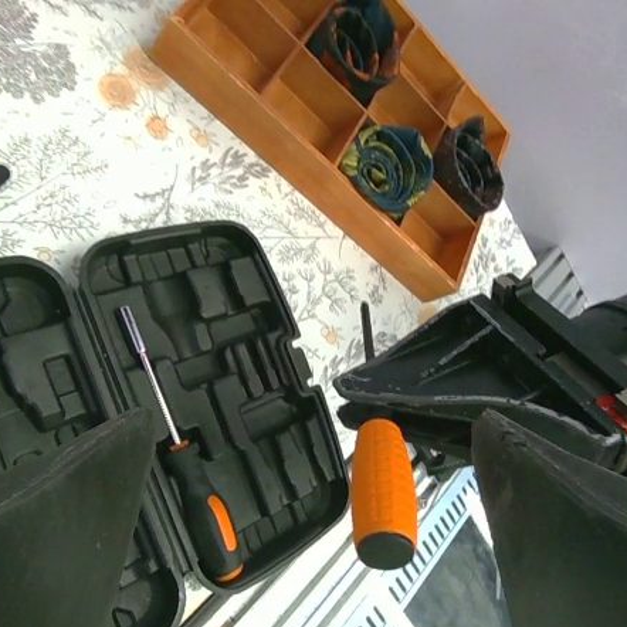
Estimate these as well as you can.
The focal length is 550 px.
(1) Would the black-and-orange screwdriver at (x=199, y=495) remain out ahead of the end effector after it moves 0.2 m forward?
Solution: Nope
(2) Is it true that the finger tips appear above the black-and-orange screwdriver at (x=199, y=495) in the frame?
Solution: Yep
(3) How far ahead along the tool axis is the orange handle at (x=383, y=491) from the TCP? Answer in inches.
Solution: ~0.4 in
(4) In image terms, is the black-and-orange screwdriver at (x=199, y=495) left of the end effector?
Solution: Yep
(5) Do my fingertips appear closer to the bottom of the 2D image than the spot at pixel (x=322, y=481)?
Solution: Nope
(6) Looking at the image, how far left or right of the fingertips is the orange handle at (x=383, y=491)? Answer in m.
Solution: Right 0.026 m
